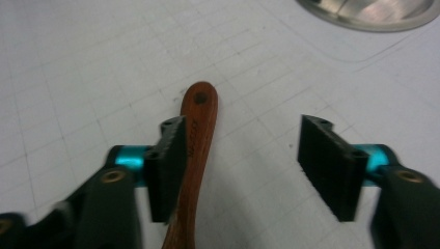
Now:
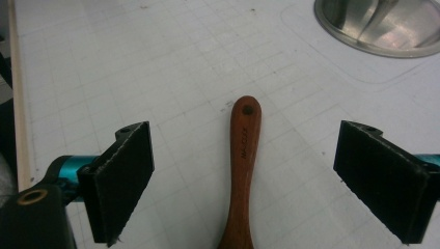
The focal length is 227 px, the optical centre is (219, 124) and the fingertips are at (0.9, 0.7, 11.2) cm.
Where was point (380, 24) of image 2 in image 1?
out of view
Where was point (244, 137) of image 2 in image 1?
[193, 131]
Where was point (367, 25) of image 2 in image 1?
out of view
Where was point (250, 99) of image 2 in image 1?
[204, 85]
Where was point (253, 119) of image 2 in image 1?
[206, 109]
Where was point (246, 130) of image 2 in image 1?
[196, 122]
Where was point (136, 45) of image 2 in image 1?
[81, 27]
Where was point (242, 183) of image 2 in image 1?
[187, 187]
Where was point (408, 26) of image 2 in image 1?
out of view
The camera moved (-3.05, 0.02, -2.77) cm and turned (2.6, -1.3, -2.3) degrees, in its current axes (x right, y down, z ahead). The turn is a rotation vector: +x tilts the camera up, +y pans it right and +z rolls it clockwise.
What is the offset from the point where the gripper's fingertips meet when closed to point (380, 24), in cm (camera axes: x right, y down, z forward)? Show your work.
Same point in image 1: out of view, so can't triangulate
Depth ≈ 24.1 cm
Right of the camera ≈ 17.3 cm
Down from the camera ≈ -10.7 cm
Offset = (right, down, depth) − fingertips = (17.3, -10.7, 24.1) − (0.9, 0.7, 11.2) = (16.4, -11.4, 12.9) cm
Would closing now pinch that exact spot? no
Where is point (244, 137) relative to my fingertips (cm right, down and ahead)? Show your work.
Same point in image 1: (193, 131)
Lens distortion: small
Without the rotation = (193, 131) rotated by (-2.6, 1.3, 2.3) degrees = (198, 140)
Parallax in x = 198 − 244 = -46 px
Pixels from centre = 198 − 219 = -21 px
Depth = (focal length × move right − pixels from centre × move ahead) / parallax = (227 × (-3.05) − (-21) × (-2.77)) / (-46) = (-692.35 − 58.17) / (-46) = -750.52 / (-46) = 16.3 cm
Right of the camera = (x − centre x) × depth / focal length = (244 − 219) × 16.3 / 227 = 1.8 cm
Down from the camera = (y − centre y) × depth / focal length = (137 − 124) × 16.3 / 227 = 0.9 cm
Offset = (right, down, depth) − fingertips = (1.8, 0.9, 16.3) − (0.9, 0.7, 11.2) = (0.9, 0.2, 5.1) cm
Would closing now pinch that exact spot? no
